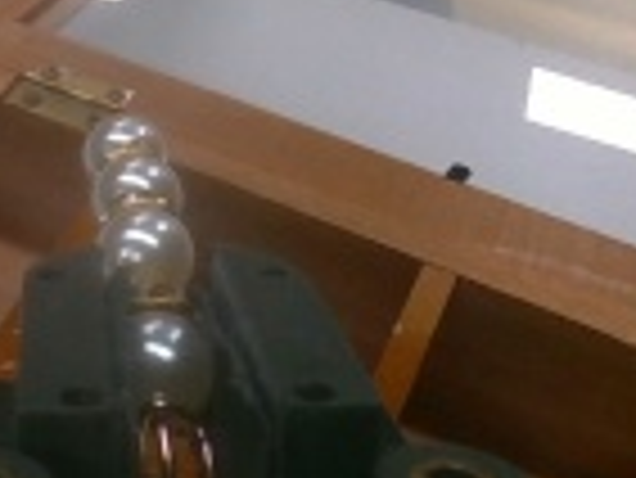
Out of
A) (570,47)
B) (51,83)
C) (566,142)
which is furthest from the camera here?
(570,47)

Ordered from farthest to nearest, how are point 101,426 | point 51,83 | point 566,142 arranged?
point 566,142 → point 51,83 → point 101,426

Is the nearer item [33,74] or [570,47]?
[33,74]

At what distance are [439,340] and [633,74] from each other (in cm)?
13.1

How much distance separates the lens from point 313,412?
0.252 ft

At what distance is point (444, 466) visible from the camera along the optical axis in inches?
3.01

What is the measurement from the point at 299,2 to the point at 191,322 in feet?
0.745

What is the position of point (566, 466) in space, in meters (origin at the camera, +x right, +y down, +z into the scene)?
(0.050, 0.048, 0.222)

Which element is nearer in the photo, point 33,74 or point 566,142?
point 33,74

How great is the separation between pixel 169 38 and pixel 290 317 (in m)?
0.217

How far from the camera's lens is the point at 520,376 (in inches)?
8.18

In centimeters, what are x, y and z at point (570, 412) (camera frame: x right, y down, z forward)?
(4.8, 3.4, 21.0)

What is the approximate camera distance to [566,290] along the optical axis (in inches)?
7.74

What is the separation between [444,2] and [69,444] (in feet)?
0.856

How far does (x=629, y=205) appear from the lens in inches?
10.86

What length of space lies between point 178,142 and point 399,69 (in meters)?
0.107

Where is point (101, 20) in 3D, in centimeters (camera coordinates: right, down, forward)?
(-5.5, -5.6, 24.6)

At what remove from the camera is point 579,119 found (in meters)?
0.292

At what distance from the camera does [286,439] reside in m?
0.077

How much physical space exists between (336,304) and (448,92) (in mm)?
102

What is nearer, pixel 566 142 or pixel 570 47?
pixel 566 142

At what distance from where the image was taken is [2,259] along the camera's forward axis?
238 mm

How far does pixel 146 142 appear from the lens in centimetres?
13.4
